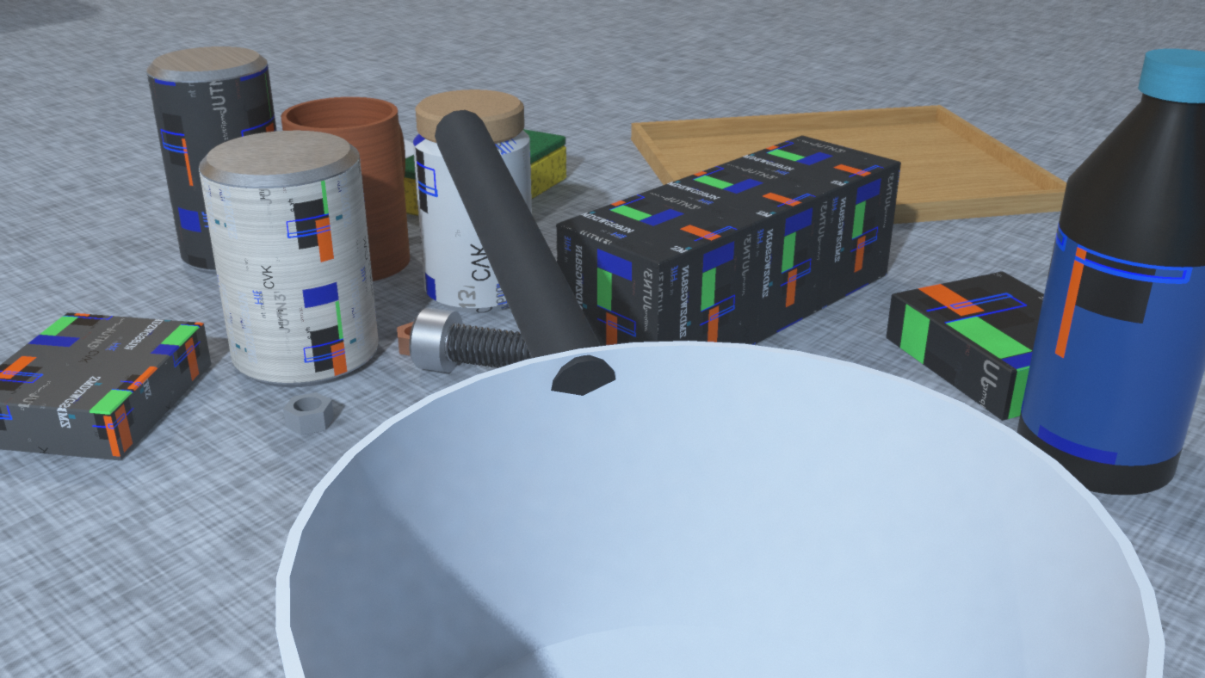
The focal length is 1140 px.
**I'd like to know the width of the can at x=291, y=255.**
72 millimeters

**The can at x=291, y=255, length end to end?**
125 millimeters

**I'm trying to tell which is farther from the camera, the bottle or the can at x=291, y=255.**
The can

**How far does the box at x=972, y=335 lie from the point of view of this shot?**
554 millimeters

